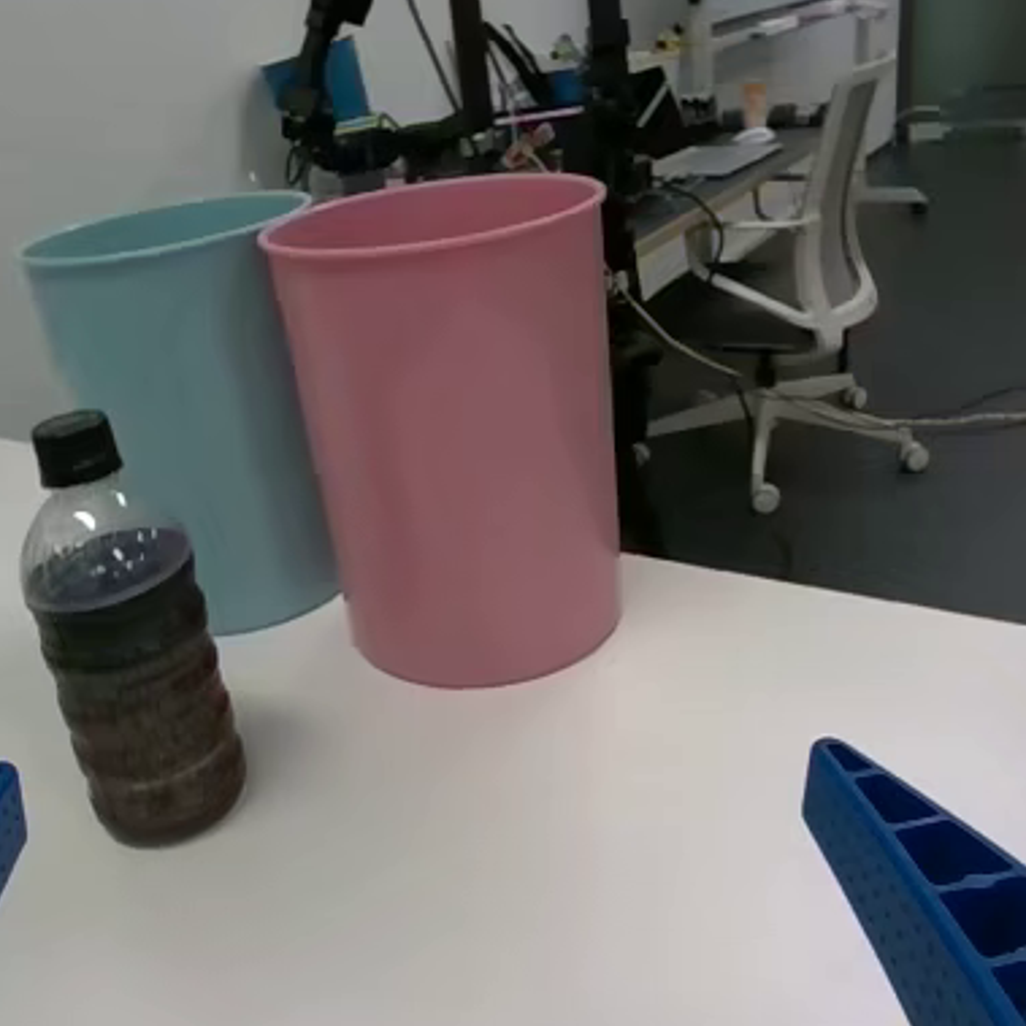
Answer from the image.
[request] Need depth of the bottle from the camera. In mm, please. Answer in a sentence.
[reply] From the viewpoint of this photo, the bottle is 405 millimeters away.
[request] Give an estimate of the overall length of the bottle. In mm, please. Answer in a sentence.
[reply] The physical length of the bottle comes to roughly 182 millimeters.
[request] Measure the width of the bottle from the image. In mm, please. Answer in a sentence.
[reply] The estimated width of the bottle is 64 millimeters.
